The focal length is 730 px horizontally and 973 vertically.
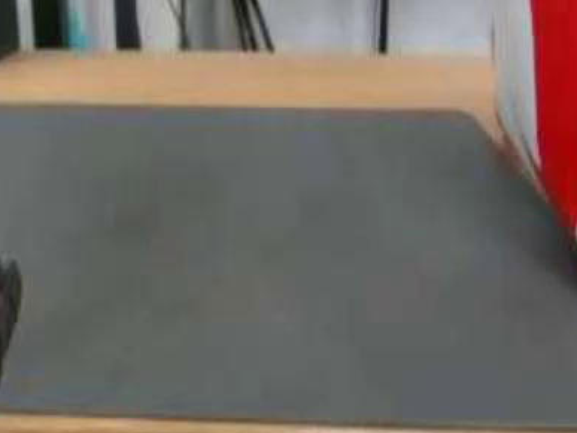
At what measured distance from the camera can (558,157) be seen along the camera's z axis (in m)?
0.32

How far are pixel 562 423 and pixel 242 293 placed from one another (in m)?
0.15

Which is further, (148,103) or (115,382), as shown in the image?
(148,103)

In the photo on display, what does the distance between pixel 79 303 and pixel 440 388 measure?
6.60 inches

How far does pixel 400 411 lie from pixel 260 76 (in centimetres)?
50.7

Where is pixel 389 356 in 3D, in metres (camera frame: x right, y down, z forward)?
(0.043, 0.044, 0.304)

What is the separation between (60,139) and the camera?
0.55 m

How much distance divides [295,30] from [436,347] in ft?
9.18

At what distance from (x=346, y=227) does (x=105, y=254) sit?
135 millimetres

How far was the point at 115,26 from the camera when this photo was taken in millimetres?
1529

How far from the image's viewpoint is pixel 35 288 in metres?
0.35

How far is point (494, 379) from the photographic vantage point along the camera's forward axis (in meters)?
0.29

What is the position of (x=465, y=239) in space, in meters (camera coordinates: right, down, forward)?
(0.098, 0.010, 0.405)

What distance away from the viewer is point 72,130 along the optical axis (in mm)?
571

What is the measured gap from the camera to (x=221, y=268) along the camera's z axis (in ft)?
1.22

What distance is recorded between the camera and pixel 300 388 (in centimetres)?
28.4

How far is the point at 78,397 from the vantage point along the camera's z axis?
276mm

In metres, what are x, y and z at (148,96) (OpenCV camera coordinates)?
(-0.131, -0.083, 0.674)

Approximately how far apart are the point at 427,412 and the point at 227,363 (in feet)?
0.27
